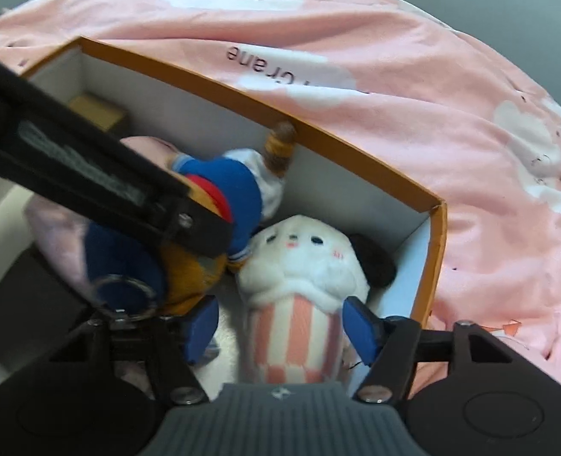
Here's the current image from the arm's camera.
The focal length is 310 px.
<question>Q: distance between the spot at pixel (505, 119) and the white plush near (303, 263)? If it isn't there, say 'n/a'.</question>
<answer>14.6 inches.</answer>
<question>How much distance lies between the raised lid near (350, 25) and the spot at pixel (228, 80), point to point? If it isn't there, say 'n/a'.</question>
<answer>n/a</answer>
